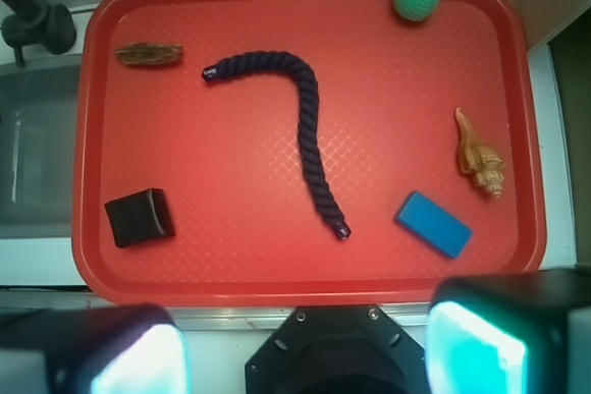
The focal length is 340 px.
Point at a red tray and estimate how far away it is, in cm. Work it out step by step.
Position in the image: (255, 265)
Opposite edges: (77, 140), (536, 137)
Size in the image = sqrt((536 - 77)**2 + (140 - 137)**2) = 459 px
Real size ~ 40.0 cm
Depth = focal length * real size / size in the image = 340 * 40.0 / 459 = 29.6 cm
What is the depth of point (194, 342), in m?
0.283
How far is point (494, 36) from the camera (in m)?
0.304
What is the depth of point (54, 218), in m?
0.294
